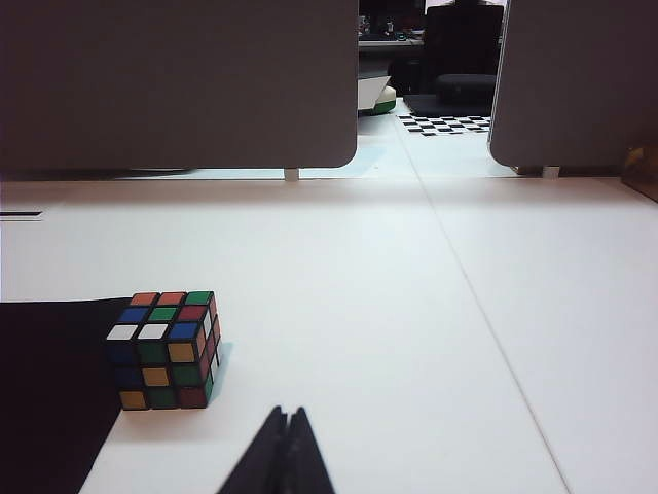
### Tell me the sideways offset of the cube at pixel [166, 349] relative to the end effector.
Roughly 9.9 cm to the left.

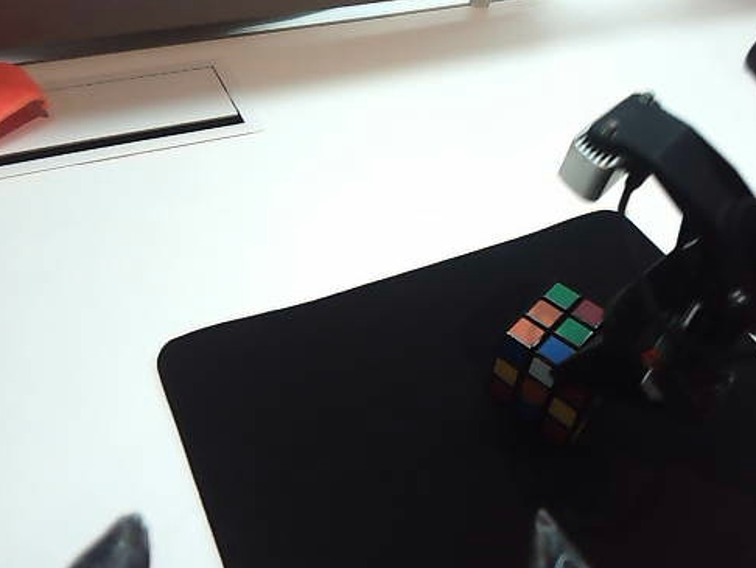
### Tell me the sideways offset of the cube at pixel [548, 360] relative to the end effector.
Roughly 8.3 cm to the right.

